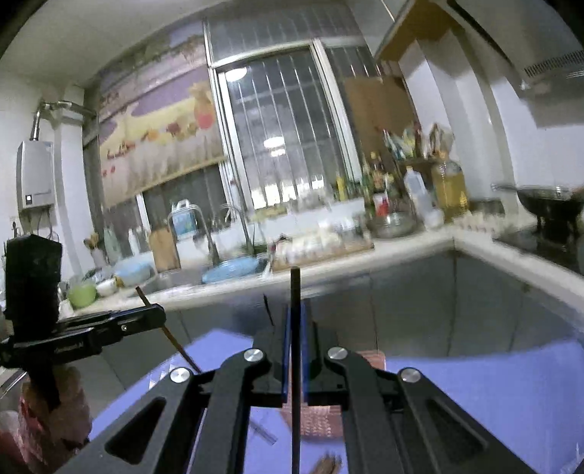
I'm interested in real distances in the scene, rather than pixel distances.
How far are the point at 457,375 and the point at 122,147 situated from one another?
80.85 inches

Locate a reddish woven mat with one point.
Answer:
[324,414]

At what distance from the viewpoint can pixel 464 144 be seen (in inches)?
35.26

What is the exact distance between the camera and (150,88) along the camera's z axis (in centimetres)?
121.9

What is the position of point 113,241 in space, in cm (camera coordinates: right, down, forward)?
(-133.6, 1.1, 139.1)

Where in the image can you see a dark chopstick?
(294,288)

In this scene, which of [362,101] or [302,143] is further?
[302,143]

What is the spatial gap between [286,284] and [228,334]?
25.9cm

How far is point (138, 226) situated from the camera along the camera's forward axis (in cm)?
139.7

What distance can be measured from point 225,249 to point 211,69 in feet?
3.986

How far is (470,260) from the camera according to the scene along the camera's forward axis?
65.9 cm

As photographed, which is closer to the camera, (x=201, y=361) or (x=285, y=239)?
(x=201, y=361)

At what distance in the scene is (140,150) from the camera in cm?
129.9

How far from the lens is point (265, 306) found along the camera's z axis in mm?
817

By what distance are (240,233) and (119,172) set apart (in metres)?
1.054

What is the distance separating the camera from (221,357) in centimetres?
56.9

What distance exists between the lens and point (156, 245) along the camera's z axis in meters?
1.325

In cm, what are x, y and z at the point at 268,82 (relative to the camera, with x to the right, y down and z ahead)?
(-16.7, -107.6, 138.2)

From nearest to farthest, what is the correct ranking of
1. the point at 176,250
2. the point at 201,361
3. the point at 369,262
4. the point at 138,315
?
1. the point at 138,315
2. the point at 201,361
3. the point at 369,262
4. the point at 176,250
